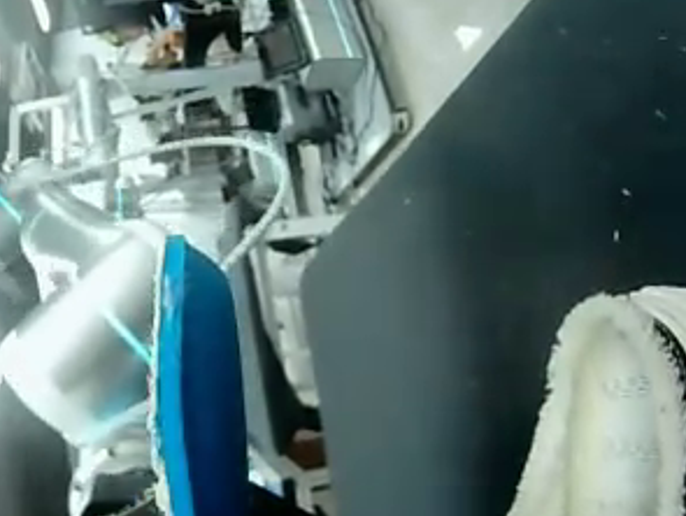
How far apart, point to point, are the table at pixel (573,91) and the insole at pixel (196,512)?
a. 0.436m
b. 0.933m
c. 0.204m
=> c
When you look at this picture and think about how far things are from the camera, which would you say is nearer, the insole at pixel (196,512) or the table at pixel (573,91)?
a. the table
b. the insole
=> b
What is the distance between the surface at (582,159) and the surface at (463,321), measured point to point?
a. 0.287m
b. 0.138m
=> b
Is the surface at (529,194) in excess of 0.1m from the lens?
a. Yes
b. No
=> a
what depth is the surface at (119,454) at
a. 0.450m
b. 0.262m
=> b
